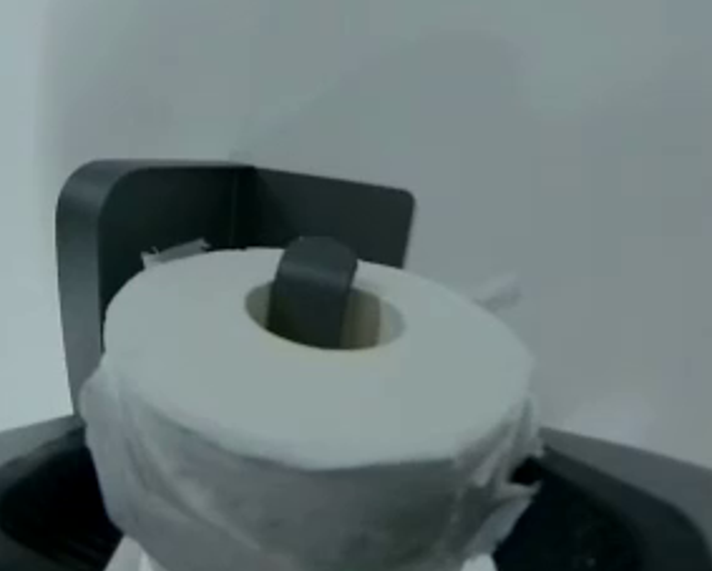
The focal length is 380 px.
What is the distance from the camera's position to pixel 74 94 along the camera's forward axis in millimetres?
204

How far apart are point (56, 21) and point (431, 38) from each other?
0.901ft

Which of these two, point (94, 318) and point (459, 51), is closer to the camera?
point (94, 318)

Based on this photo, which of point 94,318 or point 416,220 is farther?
point 416,220

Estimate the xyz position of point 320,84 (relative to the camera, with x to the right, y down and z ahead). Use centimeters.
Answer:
(-1.6, -10.0, 17.1)

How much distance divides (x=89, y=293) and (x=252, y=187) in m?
0.107

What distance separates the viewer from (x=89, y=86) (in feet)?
0.655

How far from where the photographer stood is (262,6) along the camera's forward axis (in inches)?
6.43

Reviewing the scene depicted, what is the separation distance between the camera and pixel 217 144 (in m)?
0.191

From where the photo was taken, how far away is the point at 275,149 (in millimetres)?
184

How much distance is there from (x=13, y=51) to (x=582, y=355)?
464mm

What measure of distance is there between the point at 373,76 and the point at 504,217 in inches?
3.60

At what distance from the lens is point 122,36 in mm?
185

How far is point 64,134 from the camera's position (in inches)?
8.47

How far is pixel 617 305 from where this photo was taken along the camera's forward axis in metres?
0.175

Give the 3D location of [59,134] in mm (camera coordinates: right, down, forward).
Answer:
(-219, -109, 216)

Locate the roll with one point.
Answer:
(313, 398)

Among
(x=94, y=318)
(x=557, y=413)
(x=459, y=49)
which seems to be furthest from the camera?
(x=557, y=413)
